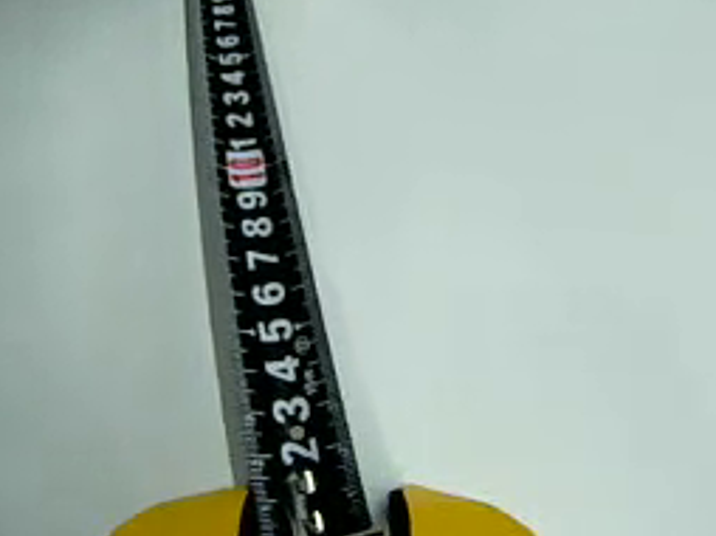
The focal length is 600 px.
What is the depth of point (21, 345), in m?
0.14
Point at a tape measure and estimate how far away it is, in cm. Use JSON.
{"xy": [283, 404], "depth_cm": 13.0}
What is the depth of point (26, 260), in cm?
15.9
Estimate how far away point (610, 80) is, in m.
0.21
